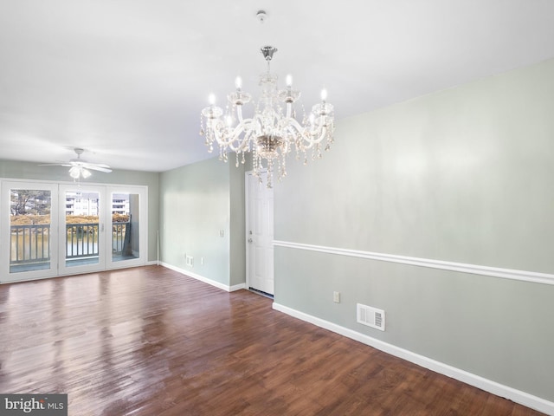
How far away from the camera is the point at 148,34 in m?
1.60

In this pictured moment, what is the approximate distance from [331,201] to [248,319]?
1.91 meters

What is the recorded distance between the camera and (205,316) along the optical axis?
12.1 feet

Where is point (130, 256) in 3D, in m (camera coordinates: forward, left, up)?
(7.05, 3.80, -1.25)

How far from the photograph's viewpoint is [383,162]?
2783 mm

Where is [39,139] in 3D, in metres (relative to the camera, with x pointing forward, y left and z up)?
(3.86, 3.37, 0.96)

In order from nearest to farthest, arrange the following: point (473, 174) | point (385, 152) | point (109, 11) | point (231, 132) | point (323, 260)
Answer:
1. point (109, 11)
2. point (231, 132)
3. point (473, 174)
4. point (385, 152)
5. point (323, 260)

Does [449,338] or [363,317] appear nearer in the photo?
[449,338]

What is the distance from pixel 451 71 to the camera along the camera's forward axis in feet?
6.86

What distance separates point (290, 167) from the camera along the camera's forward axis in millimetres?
3730

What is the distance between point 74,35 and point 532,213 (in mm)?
3266

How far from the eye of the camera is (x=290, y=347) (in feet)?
9.45

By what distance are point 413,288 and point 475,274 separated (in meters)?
0.53

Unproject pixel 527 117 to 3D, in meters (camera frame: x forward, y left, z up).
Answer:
(2.01, -1.86, 0.67)

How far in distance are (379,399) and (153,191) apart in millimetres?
6856

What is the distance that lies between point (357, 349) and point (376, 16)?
284 centimetres

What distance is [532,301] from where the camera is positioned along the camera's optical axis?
2.00 meters

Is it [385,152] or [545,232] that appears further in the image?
[385,152]

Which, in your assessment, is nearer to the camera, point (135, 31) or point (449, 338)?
point (135, 31)

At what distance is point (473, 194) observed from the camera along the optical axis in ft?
7.36

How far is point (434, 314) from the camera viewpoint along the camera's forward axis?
2.46 m

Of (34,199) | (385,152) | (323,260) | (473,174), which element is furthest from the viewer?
(34,199)

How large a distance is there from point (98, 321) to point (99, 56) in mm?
3242
